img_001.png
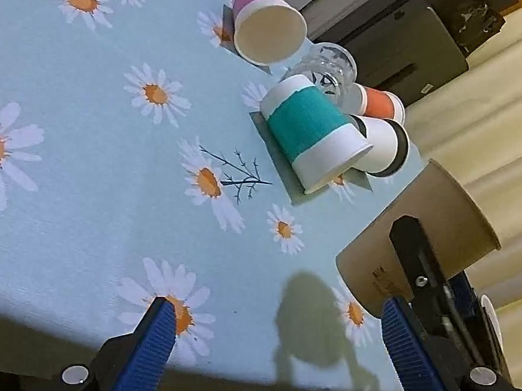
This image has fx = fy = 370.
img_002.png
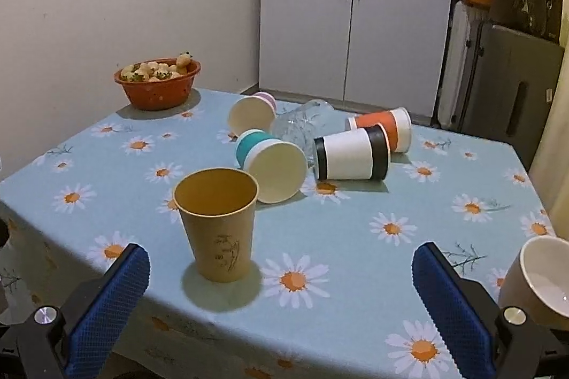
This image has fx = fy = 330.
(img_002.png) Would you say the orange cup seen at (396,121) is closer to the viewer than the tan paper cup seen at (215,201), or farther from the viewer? farther
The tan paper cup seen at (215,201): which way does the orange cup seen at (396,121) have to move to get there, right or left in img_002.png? left
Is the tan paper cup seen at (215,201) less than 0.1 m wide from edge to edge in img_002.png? Yes
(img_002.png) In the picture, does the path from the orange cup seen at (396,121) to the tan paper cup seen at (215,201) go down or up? down
